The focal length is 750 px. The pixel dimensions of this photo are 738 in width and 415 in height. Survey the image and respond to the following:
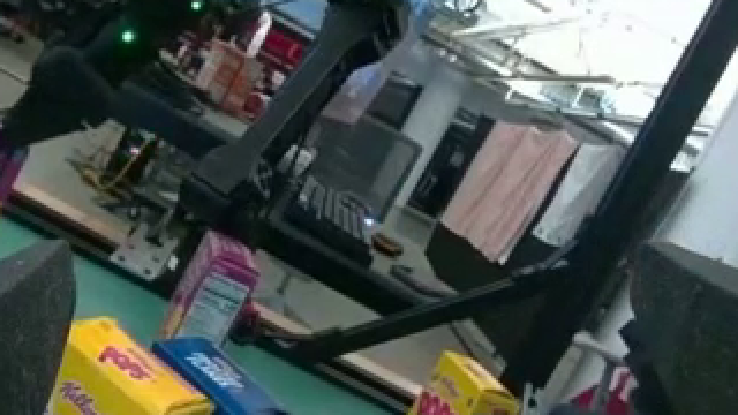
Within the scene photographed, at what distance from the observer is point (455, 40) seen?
180.04 inches

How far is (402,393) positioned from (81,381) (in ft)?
1.879

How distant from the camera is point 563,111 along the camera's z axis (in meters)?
4.558

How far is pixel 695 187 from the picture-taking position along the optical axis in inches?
139.07

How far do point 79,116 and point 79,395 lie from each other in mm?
257

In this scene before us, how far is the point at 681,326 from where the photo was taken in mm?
102

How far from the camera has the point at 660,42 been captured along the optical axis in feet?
14.698

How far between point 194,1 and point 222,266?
0.214 meters

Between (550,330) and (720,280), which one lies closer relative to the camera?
(720,280)

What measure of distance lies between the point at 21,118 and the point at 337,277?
2.237 feet

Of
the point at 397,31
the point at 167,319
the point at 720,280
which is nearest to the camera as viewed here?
the point at 720,280

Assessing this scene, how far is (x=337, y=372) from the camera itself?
81.6cm

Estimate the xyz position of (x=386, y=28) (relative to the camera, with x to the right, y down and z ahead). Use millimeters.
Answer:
(16, -183, 756)

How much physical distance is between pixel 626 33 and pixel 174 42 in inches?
171.74

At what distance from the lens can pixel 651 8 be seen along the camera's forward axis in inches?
175.65

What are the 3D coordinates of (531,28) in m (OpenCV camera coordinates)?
(0.967, -1.082, 4.548)

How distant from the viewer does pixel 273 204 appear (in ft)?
2.504

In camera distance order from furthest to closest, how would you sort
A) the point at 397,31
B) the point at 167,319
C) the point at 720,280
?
the point at 397,31, the point at 167,319, the point at 720,280

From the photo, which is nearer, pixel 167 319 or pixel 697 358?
pixel 697 358

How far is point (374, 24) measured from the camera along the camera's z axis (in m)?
0.747

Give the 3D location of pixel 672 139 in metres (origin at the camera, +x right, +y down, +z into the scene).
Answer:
(0.287, -0.067, 0.742)

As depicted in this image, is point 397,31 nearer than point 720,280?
No

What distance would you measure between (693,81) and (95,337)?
2.030 ft
